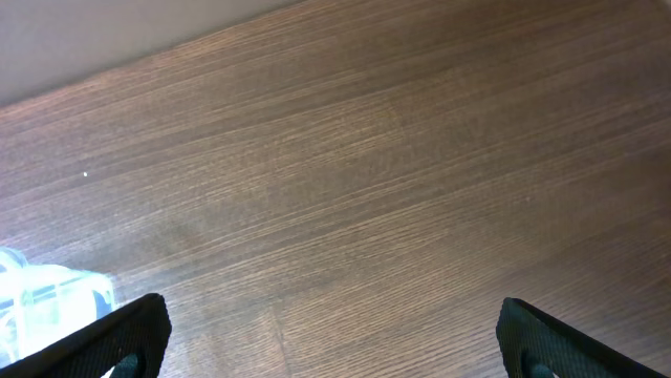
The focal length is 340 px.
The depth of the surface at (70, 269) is 0.300 metres.
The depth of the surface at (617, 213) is 0.302 metres.
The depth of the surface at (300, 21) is 0.369 metres.
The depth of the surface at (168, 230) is 0.308 metres.
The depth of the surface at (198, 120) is 0.338 metres.
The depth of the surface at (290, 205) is 0.311 metres.
